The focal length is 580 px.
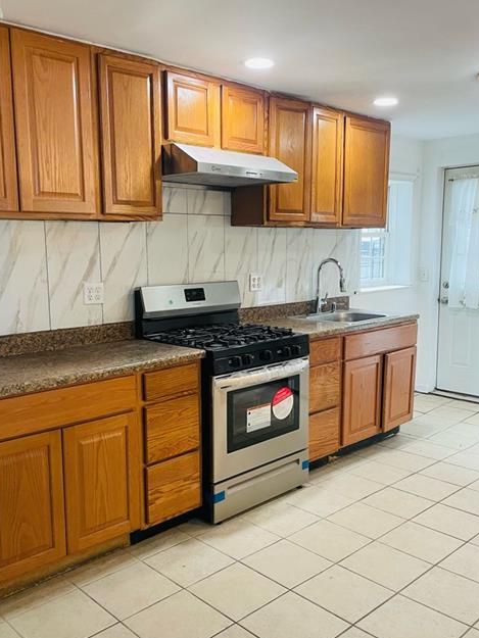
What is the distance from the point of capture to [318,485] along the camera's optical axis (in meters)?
3.41

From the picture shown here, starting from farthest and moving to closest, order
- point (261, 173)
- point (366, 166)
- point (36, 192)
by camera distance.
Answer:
point (366, 166), point (261, 173), point (36, 192)

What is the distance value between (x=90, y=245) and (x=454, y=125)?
3147 millimetres

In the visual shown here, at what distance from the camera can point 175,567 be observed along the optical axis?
2.52m

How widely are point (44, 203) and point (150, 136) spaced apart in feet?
2.24

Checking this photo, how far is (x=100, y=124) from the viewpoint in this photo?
8.80ft

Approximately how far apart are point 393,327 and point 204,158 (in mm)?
1893

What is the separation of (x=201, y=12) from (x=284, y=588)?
2.34m

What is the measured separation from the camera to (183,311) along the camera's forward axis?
3.35 metres

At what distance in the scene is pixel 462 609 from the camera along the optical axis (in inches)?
87.7

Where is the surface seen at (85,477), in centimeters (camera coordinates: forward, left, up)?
(242, 65, -67)

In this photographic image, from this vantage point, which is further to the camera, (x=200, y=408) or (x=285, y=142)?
(x=285, y=142)

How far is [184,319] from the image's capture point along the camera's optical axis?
11.1ft

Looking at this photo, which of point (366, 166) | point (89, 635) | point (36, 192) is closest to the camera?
point (89, 635)

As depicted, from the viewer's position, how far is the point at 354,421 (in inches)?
150

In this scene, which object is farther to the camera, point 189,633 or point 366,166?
point 366,166

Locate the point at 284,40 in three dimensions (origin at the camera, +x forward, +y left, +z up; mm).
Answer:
(2604, -201, 1248)

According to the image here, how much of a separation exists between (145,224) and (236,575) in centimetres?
186

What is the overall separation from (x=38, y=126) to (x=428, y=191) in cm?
384

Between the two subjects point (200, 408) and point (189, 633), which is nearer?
point (189, 633)

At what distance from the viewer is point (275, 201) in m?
3.53

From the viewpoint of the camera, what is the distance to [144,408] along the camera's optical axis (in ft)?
8.51

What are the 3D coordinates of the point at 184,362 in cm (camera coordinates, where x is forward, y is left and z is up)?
(272, 26, -21)
